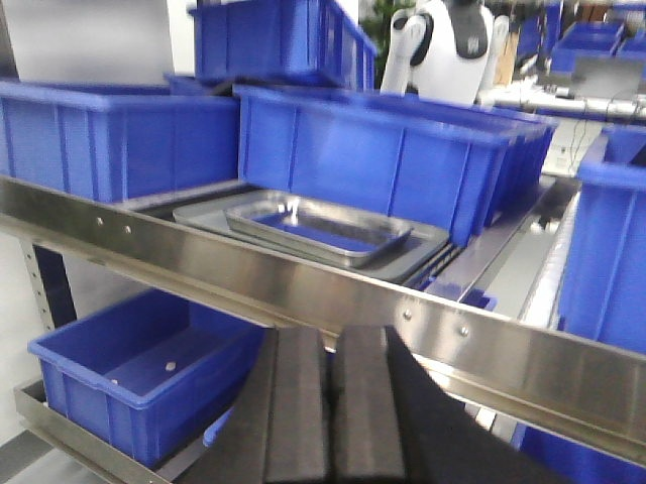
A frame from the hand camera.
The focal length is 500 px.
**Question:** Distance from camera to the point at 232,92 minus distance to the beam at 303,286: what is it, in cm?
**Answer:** 34.8 cm

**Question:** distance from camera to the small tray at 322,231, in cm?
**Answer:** 77.5 cm

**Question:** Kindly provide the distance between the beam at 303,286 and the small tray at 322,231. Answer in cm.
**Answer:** 22.1 cm

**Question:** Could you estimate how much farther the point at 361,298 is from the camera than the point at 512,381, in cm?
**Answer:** 8.7 cm

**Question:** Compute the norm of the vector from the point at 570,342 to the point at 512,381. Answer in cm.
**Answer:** 6.2 cm

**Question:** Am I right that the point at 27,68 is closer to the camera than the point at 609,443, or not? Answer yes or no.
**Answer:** No

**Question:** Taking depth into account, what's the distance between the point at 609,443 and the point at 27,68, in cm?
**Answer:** 123.1 cm

